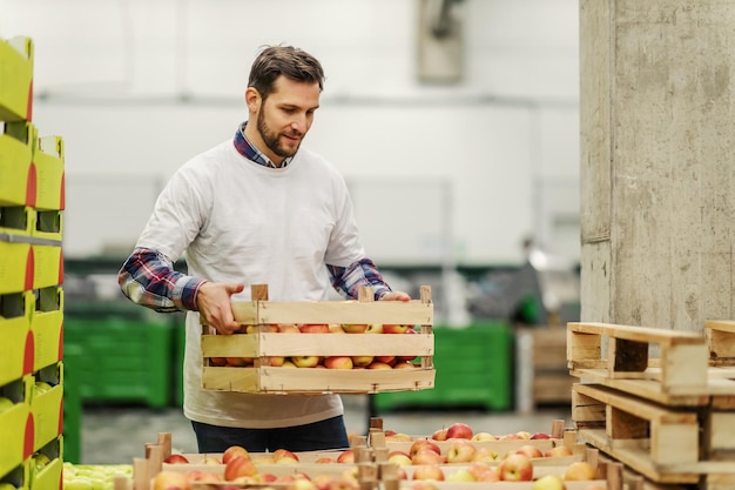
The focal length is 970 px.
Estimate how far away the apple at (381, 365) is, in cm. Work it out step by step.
Edge pixels: (368, 366), (392, 366)
Physical size ≈ 7.0 cm
Size in the image = 392 − 368 = 24 px
Distance = focal length × physical size ÷ size in the image = 970 × 7.0 ÷ 24 = 282.9 cm
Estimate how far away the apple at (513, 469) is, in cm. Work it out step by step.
Edge pixels: (498, 467), (533, 467)
Physical size ≈ 8.9 cm
Size in the image = 533 − 498 = 35 px
Distance = focal length × physical size ÷ size in the image = 970 × 8.9 ÷ 35 = 246.7 cm
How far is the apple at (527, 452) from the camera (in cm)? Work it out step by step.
Edge pixels: (518, 448), (542, 456)
Physical size ≈ 7.4 cm
Size in the image = √((542 − 518)² + (456 − 448)²) = 25 px
Distance = focal length × physical size ÷ size in the image = 970 × 7.4 ÷ 25 = 287.1 cm
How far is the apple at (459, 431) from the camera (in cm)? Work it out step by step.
Edge pixels: (446, 432), (473, 433)
Physical size ≈ 8.5 cm
Size in the image = √((473 − 446)² + (433 − 432)²) = 27 px
Distance = focal length × physical size ÷ size in the image = 970 × 8.5 ÷ 27 = 305.4 cm
